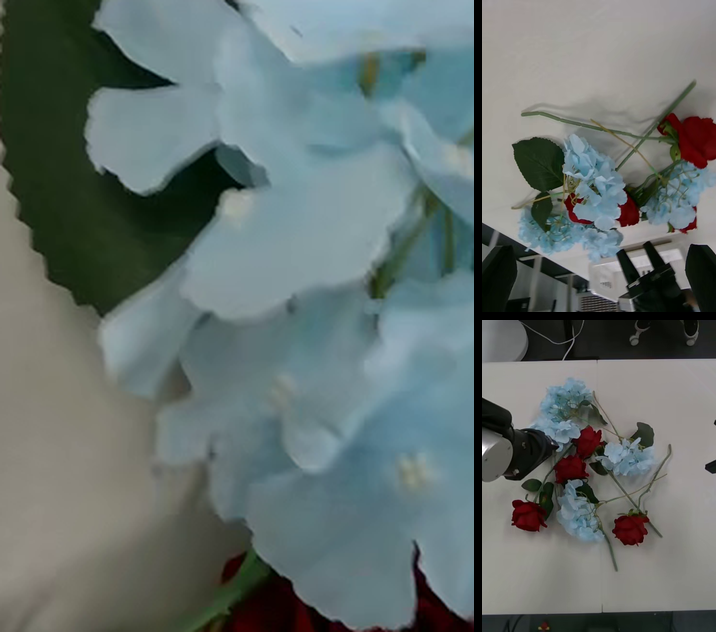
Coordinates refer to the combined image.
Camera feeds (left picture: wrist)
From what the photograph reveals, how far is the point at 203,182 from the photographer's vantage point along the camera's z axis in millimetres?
180

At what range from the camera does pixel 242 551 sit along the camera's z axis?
203mm

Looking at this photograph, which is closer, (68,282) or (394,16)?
(394,16)

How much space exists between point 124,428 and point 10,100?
80mm

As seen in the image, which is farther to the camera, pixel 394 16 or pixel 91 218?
pixel 91 218

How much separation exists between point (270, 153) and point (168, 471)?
0.304 feet

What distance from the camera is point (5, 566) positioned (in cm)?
18.4

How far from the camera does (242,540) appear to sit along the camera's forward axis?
0.665ft

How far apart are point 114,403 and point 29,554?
0.142 ft

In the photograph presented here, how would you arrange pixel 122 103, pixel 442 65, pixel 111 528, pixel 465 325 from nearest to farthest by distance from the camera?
pixel 465 325, pixel 442 65, pixel 122 103, pixel 111 528

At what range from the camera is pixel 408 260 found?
13.1cm

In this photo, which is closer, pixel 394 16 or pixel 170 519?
pixel 394 16

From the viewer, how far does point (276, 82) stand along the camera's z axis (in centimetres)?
13.8

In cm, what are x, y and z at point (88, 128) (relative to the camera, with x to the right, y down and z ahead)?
(-3.3, -4.1, 17.3)

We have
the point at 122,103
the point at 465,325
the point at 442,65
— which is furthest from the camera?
the point at 122,103

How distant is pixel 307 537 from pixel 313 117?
0.074m

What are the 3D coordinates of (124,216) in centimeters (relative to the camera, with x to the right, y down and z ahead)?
(-2.6, -2.2, 17.7)

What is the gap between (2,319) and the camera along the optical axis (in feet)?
0.583

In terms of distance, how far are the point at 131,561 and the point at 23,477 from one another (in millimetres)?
37

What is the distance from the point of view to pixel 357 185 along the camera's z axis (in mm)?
131

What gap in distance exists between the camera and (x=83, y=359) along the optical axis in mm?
185

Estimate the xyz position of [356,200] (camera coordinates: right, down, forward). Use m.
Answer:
(0.020, -0.019, 0.130)

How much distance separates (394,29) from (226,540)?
13.2 cm
